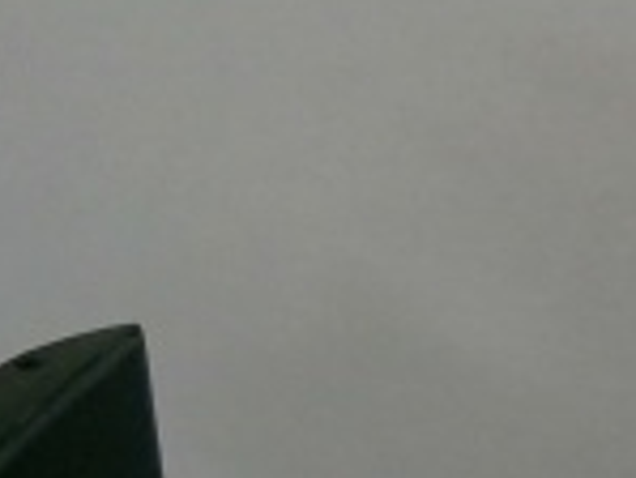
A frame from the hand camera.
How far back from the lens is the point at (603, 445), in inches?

Roughly 6.0 inches.

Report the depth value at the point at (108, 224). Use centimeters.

It's roughly 21.0 centimeters from the lens.

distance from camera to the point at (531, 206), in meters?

0.182 meters, roughly.

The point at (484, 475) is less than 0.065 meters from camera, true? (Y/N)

N

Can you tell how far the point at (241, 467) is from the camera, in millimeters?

It's about 171 millimeters away.

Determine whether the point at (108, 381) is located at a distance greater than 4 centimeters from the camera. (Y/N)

Y

